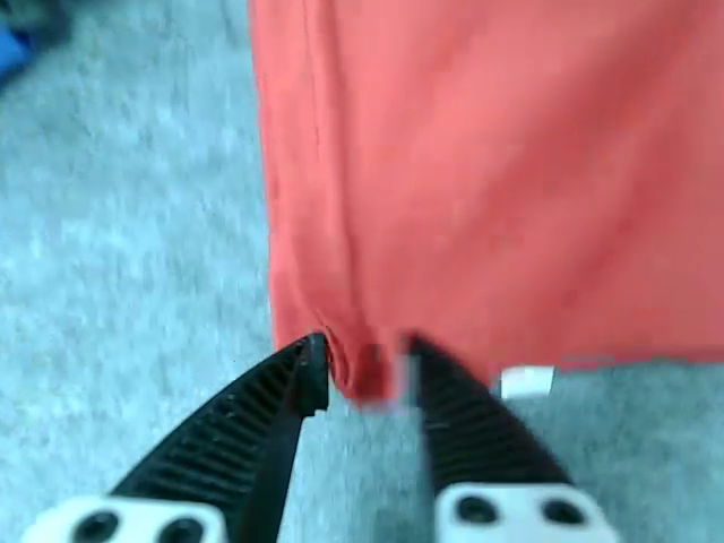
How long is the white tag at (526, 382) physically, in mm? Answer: 16
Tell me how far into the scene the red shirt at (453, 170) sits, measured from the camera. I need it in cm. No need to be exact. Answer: 15
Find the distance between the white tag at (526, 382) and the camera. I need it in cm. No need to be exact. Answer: 16
